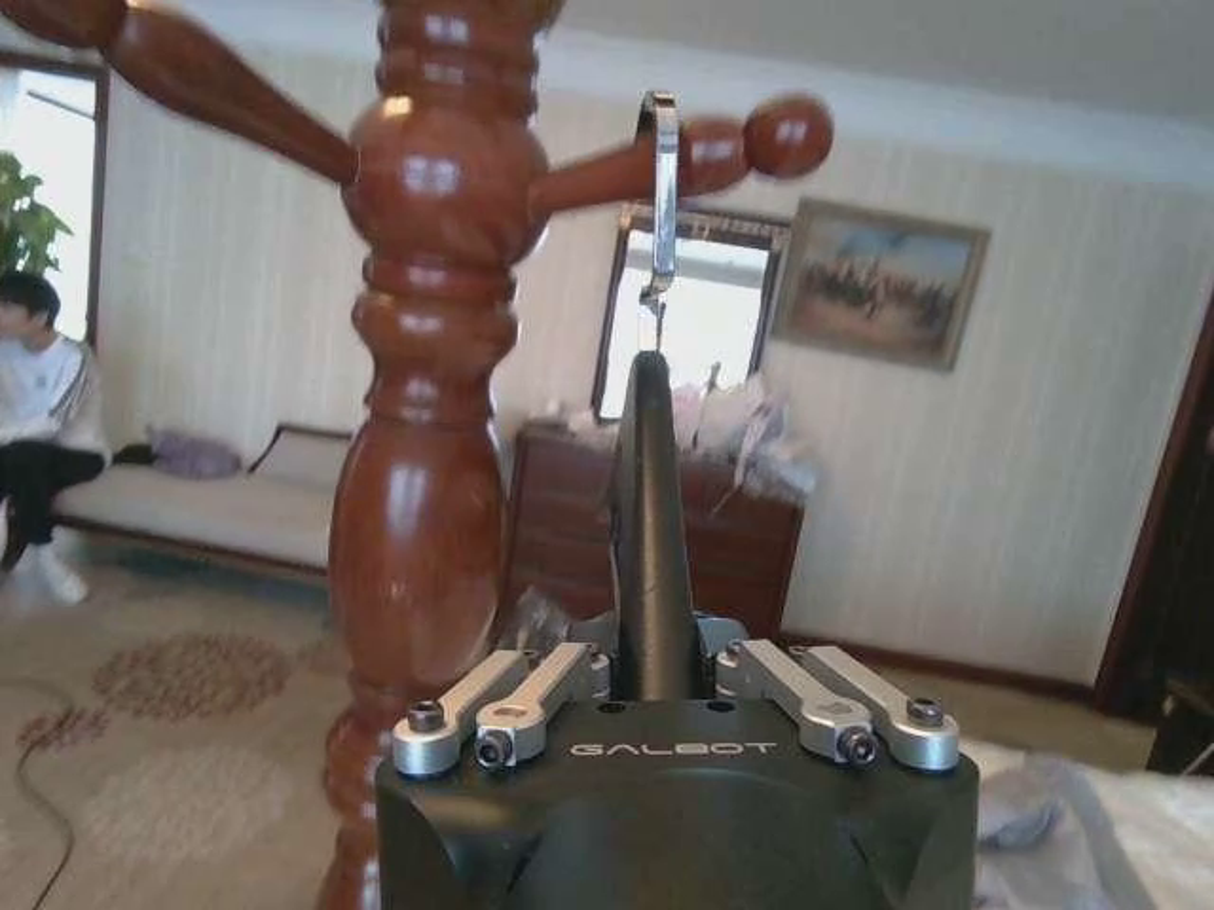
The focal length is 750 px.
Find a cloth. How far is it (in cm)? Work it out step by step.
Pixel: (48, 387)
Endpoints: (55, 338), (55, 442)
Span in pixels = 442 - 338 = 104 px
Physical span ≈ 38.8 cm
Distance from the camera = focal length × physical span / span in pixels = 750 × 38.8 / 104 = 279.8 cm
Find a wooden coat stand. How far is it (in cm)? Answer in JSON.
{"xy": [452, 190], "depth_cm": 30.1}
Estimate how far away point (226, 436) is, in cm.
355.9
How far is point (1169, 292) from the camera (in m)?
3.163
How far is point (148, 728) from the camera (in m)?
2.110
